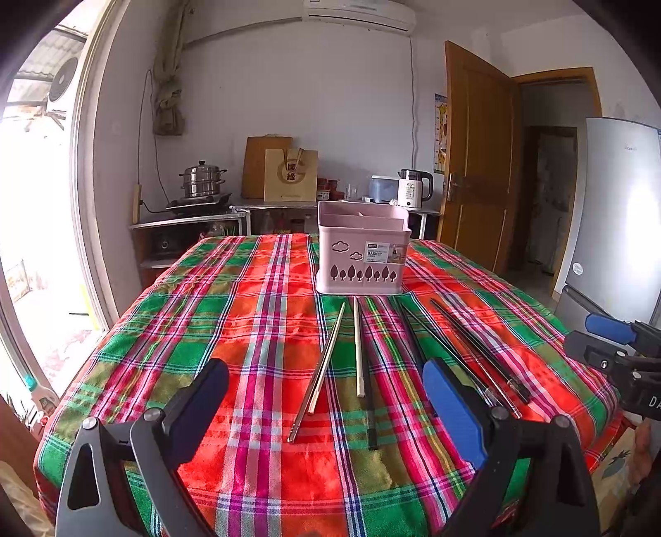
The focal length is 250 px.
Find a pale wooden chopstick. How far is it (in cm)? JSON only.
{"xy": [336, 329], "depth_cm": 31.4}
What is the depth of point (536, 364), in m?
0.24
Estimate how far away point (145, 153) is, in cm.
110.6
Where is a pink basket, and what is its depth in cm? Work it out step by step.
Location: (363, 239)
Edge pixels: (320, 247), (406, 249)
Size in the image = √((406 - 320)² + (249 - 247)²) = 86 px
True size ≈ 13.9 cm
Distance = focal length · true size / size in the image = 250 · 13.9 / 86 = 40.4 cm
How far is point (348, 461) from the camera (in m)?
0.16
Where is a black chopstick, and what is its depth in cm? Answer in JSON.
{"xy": [372, 443], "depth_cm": 17.7}
